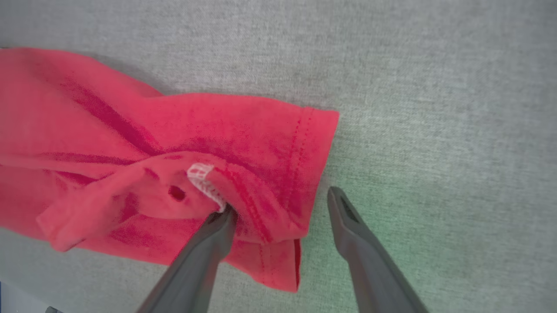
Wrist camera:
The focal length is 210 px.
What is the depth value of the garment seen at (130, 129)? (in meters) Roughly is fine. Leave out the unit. 0.11
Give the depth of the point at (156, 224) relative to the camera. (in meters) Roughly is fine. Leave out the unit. 0.12
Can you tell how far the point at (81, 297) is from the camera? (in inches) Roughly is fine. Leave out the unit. 7
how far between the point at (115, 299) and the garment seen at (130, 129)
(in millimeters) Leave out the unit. 138
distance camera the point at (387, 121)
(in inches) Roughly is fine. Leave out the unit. 4
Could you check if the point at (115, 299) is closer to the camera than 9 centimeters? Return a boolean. false
